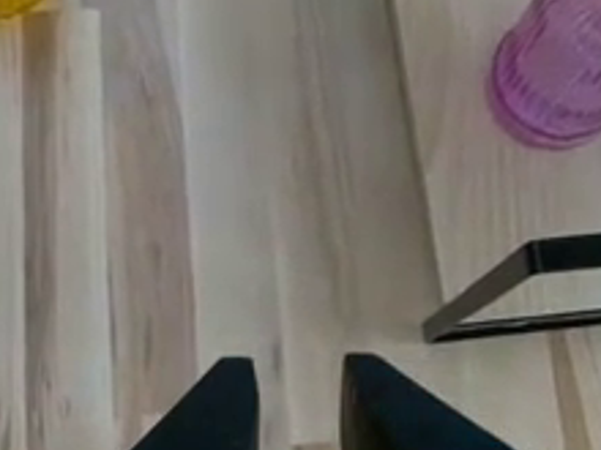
820 millimeters: is the surface at (x=416, y=110) farther than that from the camera? True or false?
False.
The surface at (x=4, y=189) and the surface at (x=416, y=110): distance (millimetres)?
220 millimeters.
Checking: how far is the surface at (x=25, y=415) from my camera right now (millimetres)?
434 millimeters.
How far does the surface at (x=512, y=102) sit from the surface at (x=140, y=105) (millimetres)?
195 millimeters.
